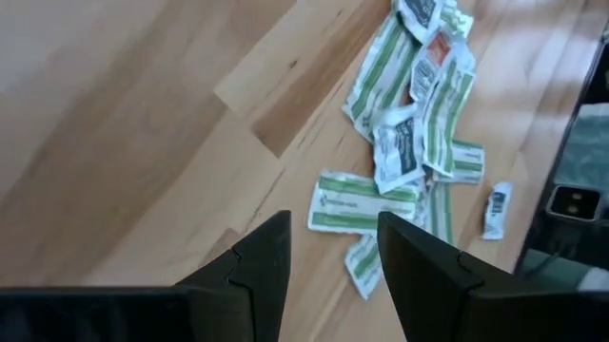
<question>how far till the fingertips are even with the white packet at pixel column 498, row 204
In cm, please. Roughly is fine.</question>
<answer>18 cm</answer>
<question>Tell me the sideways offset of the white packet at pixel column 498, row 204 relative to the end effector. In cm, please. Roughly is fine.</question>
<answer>18 cm to the right</answer>
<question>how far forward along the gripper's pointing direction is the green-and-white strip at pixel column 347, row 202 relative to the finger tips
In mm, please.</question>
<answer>69 mm</answer>
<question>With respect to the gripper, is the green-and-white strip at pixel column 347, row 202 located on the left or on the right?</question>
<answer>Right</answer>
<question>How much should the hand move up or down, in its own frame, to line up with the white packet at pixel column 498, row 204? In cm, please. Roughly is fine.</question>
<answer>8 cm down</answer>
